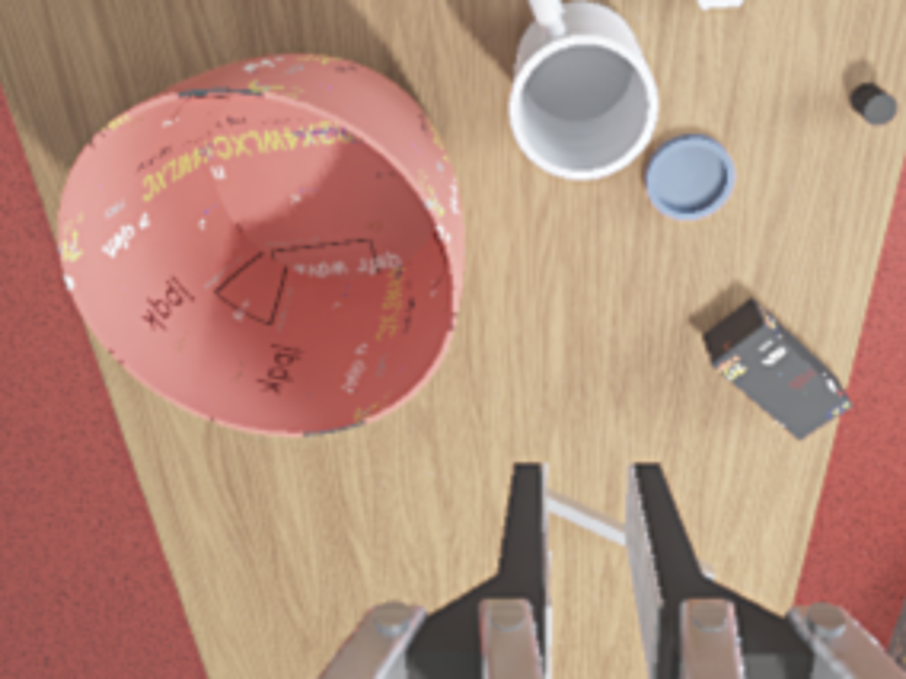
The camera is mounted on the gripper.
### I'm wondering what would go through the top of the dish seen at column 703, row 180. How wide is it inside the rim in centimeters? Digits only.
4.3

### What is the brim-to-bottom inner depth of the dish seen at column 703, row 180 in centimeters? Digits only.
0.7

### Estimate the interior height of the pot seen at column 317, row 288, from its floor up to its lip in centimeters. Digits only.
12.8

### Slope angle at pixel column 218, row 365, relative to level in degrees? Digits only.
86

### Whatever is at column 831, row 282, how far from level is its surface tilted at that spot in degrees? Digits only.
0

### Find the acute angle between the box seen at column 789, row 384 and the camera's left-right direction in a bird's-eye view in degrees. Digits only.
40

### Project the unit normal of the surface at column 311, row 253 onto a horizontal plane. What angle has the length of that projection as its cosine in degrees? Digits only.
89

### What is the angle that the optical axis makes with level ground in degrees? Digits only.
55

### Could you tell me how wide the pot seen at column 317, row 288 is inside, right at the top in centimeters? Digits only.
17.8

